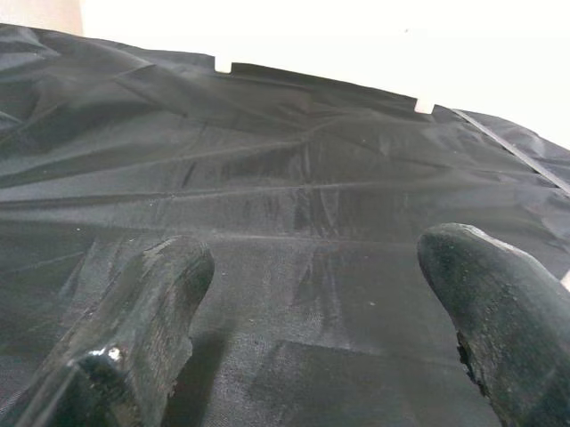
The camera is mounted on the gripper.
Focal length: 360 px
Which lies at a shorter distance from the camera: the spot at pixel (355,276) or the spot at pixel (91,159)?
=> spot at pixel (355,276)
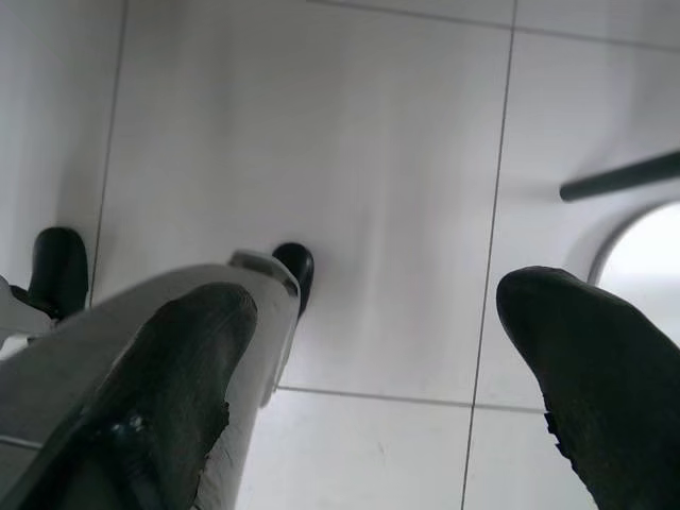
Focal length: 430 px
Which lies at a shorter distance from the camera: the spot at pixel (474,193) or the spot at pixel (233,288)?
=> spot at pixel (233,288)
